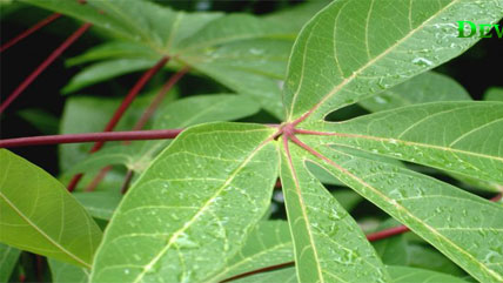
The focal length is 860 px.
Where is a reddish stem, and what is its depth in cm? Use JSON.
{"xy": [121, 112], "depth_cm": 41.3}
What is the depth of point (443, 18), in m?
0.294
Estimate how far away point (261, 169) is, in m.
0.274
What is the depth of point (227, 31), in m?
0.437
